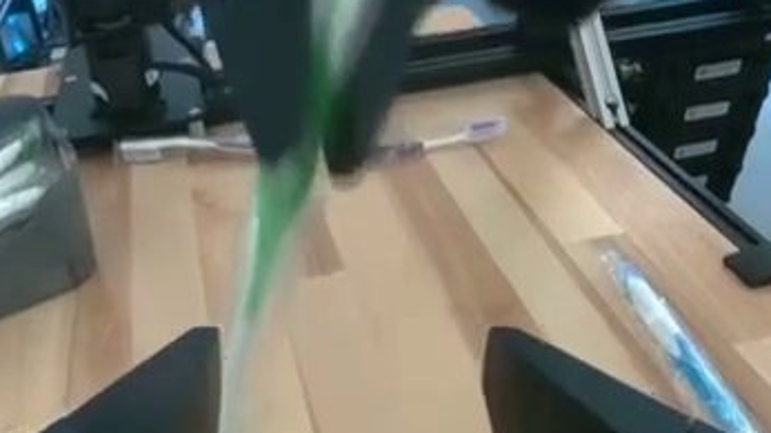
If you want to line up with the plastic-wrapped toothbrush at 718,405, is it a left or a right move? right
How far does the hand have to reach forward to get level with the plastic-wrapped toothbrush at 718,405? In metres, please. 0.187 m
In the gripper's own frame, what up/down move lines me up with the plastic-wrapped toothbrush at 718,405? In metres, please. down 0.131 m
